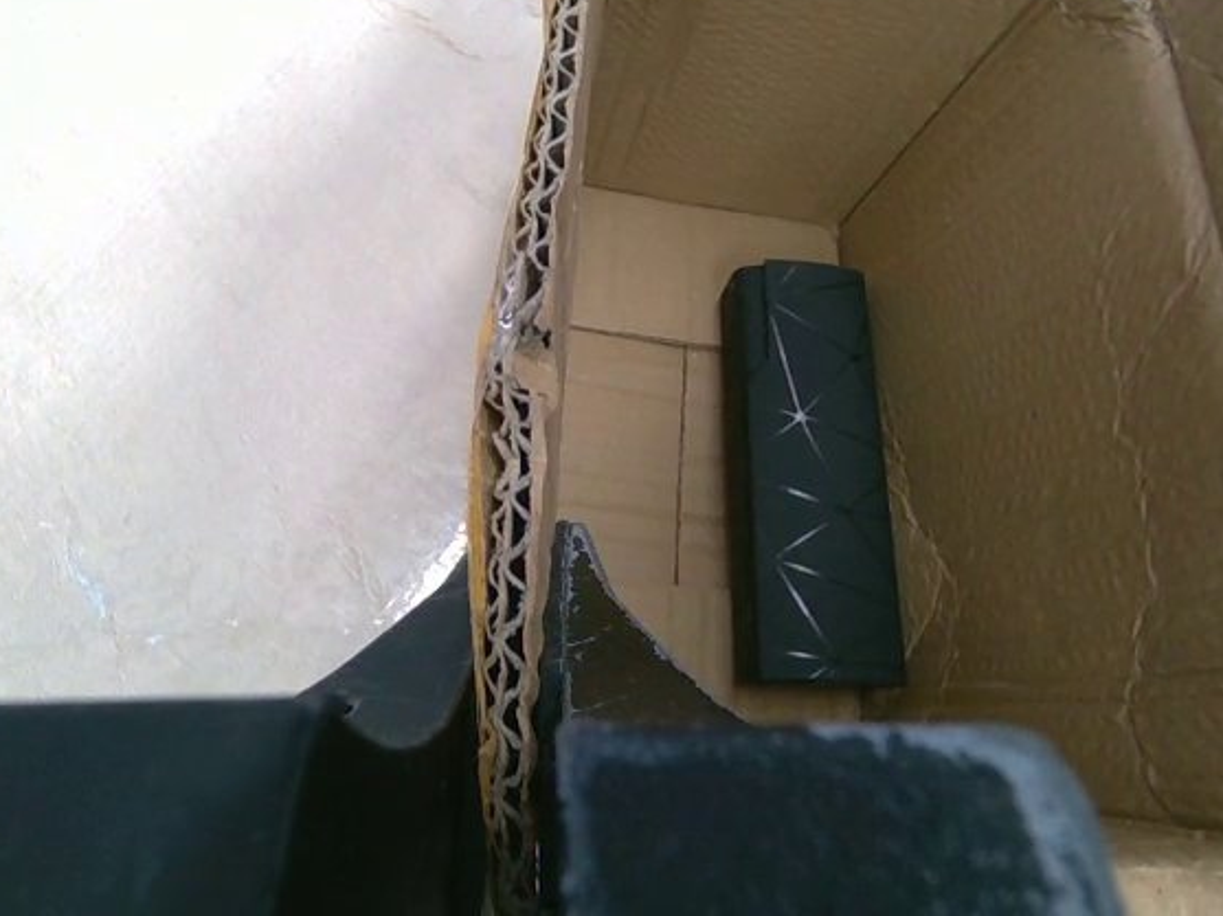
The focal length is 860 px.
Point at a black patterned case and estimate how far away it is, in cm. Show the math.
Location: (811, 466)
Edge pixels: (799, 261), (821, 687)
Size in the image = sqrt((821 - 799)^2 + (687 - 261)^2) = 427 px
Actual size: about 16.0 cm
Distance = focal length * actual size / size in the image = 860 * 16.0 / 427 = 32.2 cm
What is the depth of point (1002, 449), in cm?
26.5
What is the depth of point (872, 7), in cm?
27.6
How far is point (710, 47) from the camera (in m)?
0.299
